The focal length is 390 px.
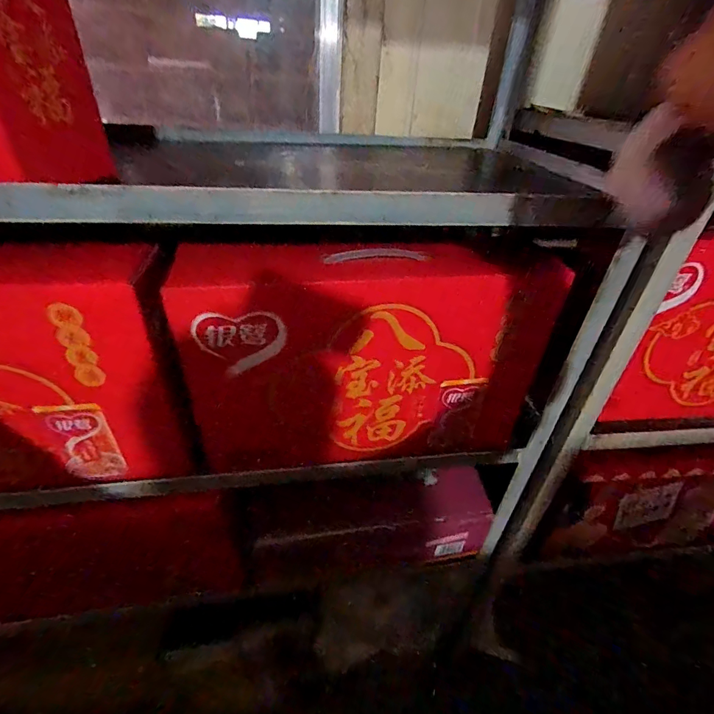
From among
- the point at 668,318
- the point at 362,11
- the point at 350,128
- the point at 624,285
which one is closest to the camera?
the point at 624,285

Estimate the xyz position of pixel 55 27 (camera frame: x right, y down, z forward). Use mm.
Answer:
(-234, -255, 303)

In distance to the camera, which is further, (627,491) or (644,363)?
(627,491)

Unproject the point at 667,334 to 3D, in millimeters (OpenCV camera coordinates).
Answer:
(392, -28, 494)

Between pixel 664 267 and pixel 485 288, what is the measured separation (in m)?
0.168

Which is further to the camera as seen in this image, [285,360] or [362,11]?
[362,11]

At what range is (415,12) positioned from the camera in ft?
1.873

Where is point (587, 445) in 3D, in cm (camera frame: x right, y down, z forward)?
(31.3, 12.0, 53.1)

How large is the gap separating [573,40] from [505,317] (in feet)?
1.681

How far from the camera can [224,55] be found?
565 millimetres

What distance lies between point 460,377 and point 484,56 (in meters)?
0.533

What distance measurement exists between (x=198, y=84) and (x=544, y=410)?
66.6 cm

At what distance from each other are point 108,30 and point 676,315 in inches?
30.90

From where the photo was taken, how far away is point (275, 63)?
0.587m

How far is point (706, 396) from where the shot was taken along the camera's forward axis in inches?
22.06

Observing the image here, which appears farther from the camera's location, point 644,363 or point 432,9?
point 432,9

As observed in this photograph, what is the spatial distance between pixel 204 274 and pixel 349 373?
0.573 feet

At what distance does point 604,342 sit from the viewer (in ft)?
1.437

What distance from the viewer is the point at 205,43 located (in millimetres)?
550

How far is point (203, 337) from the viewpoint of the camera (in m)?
0.367

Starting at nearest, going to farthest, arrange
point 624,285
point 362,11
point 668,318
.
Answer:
point 624,285, point 668,318, point 362,11

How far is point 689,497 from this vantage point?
704 millimetres

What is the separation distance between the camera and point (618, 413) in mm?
570
